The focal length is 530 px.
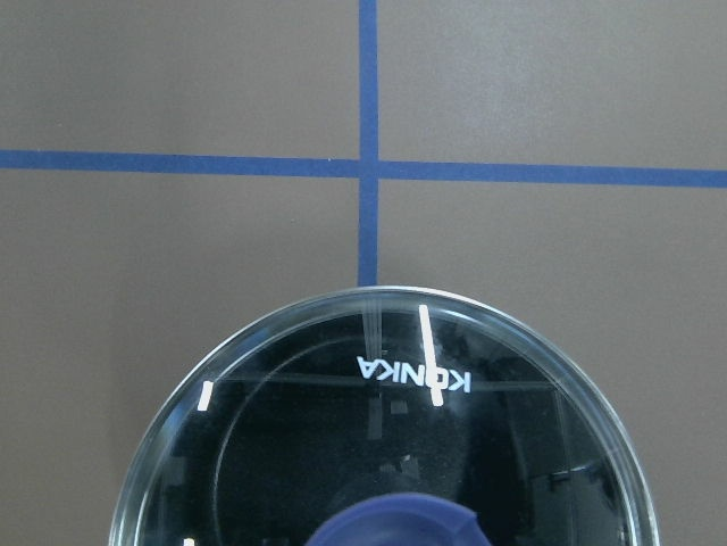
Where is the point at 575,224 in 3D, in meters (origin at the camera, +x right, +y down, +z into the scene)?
(0.113, -0.027, 0.281)

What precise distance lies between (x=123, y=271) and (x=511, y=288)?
200 millimetres

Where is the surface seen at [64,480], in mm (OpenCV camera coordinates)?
(-144, 99, 253)

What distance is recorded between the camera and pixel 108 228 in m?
0.271

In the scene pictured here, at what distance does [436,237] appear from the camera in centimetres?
27.7

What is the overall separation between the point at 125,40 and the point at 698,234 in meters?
0.327

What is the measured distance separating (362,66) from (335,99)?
0.96 inches

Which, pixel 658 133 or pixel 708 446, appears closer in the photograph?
pixel 708 446

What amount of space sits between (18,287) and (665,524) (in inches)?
13.61

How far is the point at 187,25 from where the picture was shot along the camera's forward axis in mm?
288

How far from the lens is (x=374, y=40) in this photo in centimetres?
29.1

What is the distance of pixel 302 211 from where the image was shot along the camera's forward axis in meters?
0.276

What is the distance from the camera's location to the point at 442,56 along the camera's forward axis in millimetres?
291

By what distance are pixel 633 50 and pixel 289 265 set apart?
0.746ft

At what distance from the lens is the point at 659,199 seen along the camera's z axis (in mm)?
285

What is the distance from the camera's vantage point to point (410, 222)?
27.8cm

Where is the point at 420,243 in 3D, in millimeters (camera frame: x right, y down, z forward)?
(30, -16, 276)

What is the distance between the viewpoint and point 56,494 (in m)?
0.252

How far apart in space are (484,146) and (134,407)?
0.225 meters
